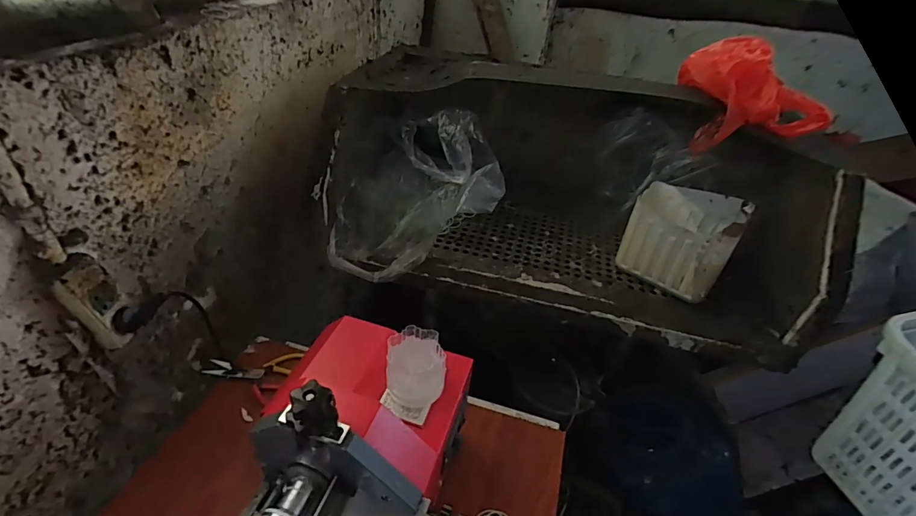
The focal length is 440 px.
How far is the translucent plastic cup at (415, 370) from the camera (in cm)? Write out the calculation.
Opposite edges: (413, 325), (413, 406)
Physical size ≈ 10.5 cm
Size in the image = 406 - 325 = 81 px
Distance from the camera = focal length · physical size / size in the image = 440 · 10.5 / 81 = 57.0 cm
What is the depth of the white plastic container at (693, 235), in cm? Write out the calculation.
Opposite edges: (706, 190), (659, 288)
Physical size ≈ 21.8 cm
Size in the image = √((706 - 659)² + (288 - 190)²) = 109 px
Distance from the camera = focal length · physical size / size in the image = 440 · 21.8 / 109 = 88.0 cm
